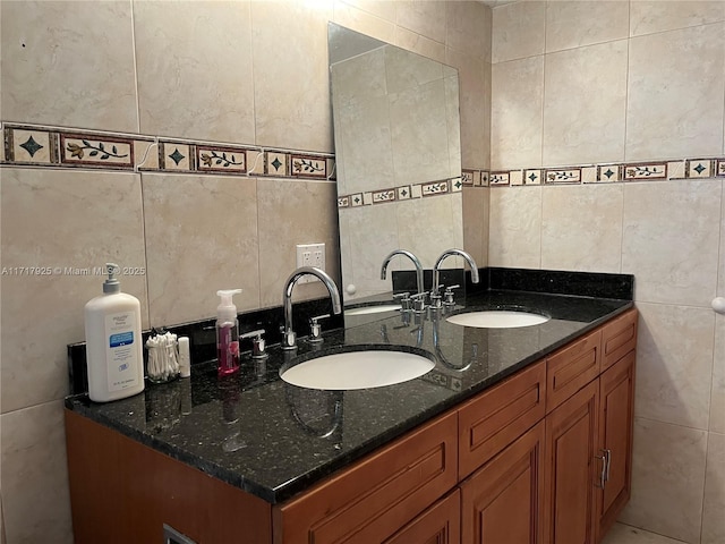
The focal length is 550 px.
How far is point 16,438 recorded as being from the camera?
41.3 inches

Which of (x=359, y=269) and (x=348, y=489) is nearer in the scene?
(x=348, y=489)

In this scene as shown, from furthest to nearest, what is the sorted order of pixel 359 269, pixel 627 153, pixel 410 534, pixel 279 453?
pixel 627 153, pixel 359 269, pixel 410 534, pixel 279 453

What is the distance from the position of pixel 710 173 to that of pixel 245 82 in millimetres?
1671

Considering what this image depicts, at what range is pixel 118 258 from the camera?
1.18m

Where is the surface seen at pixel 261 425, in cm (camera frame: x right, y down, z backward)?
(-18, 27, -97)

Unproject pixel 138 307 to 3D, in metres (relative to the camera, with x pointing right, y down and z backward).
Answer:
(-0.45, 0.07, -1.10)

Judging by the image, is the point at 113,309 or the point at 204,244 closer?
the point at 113,309

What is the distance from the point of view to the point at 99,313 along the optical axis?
3.42ft

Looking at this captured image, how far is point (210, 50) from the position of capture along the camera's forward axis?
1332 millimetres

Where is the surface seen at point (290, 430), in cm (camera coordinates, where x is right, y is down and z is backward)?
(-12, 27, -95)

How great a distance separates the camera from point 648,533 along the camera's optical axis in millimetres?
2252

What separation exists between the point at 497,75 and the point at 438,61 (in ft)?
1.48

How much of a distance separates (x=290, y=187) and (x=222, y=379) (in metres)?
0.59

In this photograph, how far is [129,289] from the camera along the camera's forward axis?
120 cm

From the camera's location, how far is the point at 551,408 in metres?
1.56

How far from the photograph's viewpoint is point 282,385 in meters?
1.19

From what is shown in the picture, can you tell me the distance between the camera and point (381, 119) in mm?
1867

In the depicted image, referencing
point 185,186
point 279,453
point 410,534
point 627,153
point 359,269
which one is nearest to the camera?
point 279,453

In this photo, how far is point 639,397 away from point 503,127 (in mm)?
1274

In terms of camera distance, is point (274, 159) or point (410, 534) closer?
point (410, 534)

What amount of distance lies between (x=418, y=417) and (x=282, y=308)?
0.63 meters

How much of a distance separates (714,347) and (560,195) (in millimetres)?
818
